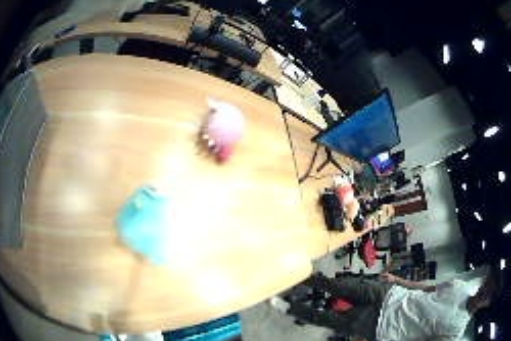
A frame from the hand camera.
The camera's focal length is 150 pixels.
If a grasp were aimed at the exact centre of this view, on which side of the monitor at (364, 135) would the gripper close, left or right?
[A] left [B] right
[A] left
Which image direction, right or left, takes a centred tool toward the monitor?
[A] right [B] left
[A] right
